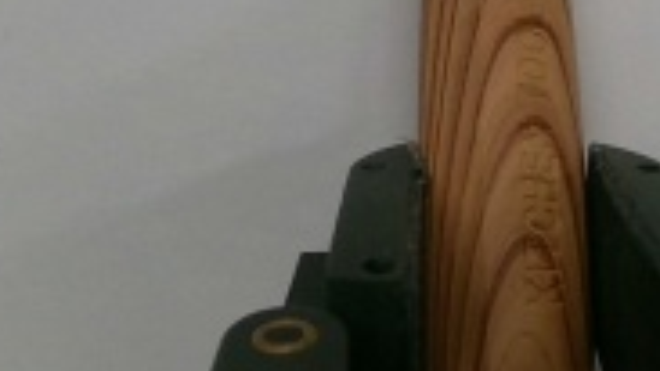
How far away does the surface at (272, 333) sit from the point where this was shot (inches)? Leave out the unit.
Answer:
3
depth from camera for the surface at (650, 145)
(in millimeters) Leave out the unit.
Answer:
112
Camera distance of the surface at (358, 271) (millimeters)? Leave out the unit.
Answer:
73
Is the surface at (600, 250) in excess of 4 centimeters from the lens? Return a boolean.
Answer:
True
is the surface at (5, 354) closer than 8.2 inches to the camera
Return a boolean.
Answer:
True
